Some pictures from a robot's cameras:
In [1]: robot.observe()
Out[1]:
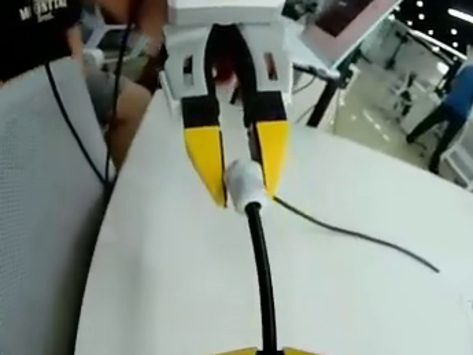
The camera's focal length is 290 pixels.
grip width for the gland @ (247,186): 0.02 meters
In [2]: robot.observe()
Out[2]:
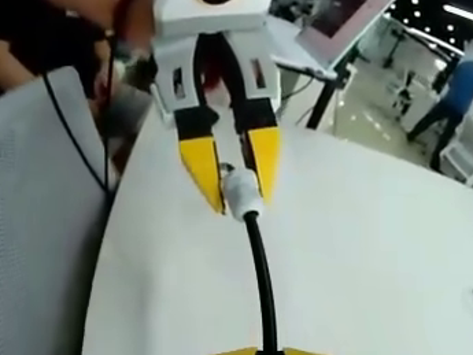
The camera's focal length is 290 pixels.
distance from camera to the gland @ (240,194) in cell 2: 0.16 meters
